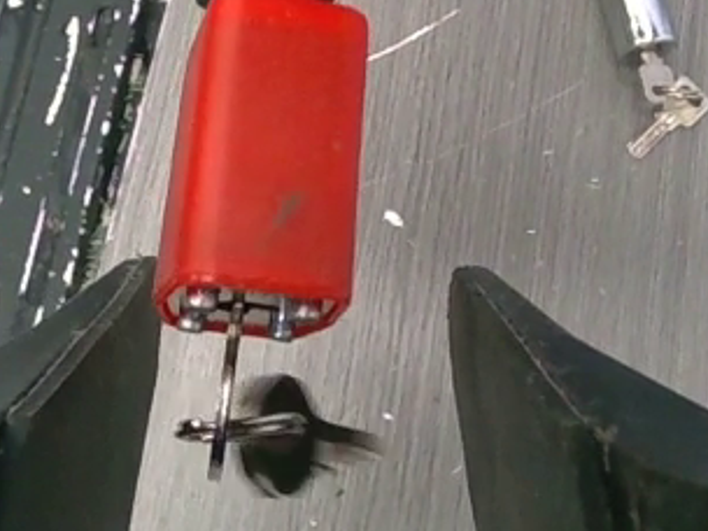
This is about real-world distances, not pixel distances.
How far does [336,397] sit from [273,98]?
0.959 feet

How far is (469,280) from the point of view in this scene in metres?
0.14

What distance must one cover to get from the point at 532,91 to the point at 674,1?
7.6 cm

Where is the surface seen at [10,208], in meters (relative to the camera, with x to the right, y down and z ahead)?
(-0.145, -0.024, 0.381)

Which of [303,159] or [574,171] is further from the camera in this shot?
[574,171]

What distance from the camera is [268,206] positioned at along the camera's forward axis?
8.5cm

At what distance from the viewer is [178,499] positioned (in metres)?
0.37

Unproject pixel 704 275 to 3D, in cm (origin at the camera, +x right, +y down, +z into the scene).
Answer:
(14.2, 0.4, 37.8)

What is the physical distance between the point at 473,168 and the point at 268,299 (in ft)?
1.01

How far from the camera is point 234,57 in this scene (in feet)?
0.29

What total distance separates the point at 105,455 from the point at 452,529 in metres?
0.27

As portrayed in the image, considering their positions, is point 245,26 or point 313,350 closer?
point 245,26

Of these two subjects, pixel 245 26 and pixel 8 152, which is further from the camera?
pixel 8 152

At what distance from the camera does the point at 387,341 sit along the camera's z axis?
0.37 m

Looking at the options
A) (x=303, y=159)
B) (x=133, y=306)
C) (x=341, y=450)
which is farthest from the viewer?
(x=341, y=450)

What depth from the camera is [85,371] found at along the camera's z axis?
4.13 inches

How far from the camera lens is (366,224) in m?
0.38

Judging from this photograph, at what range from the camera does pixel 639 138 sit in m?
0.39

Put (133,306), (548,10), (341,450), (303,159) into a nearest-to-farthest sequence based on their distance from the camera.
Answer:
(303,159) < (133,306) < (341,450) < (548,10)

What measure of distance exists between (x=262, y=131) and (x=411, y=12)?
0.33 m

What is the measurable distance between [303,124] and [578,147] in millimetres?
317

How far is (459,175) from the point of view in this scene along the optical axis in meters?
0.38

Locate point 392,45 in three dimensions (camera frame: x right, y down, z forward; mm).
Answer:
(17, -96, 392)
